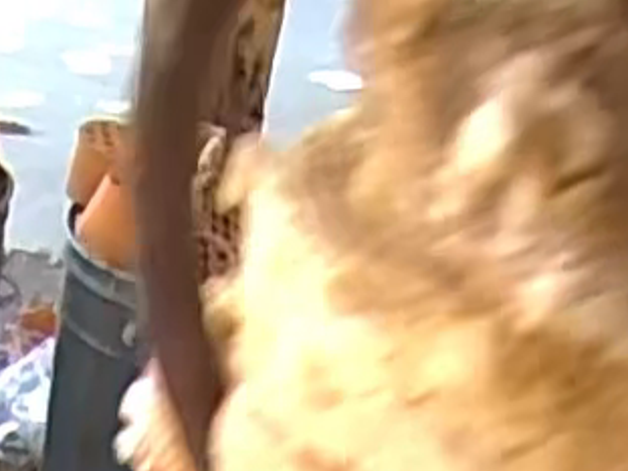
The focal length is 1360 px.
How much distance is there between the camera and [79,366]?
1.765m

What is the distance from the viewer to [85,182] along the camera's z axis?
1.685 m

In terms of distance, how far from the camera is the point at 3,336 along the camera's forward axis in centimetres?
235.9

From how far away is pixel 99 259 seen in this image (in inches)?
66.12

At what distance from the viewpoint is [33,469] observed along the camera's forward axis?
1.961 meters

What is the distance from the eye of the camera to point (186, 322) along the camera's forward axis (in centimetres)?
11.8

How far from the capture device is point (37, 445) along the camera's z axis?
1.980 meters

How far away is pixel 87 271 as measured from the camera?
1675 millimetres
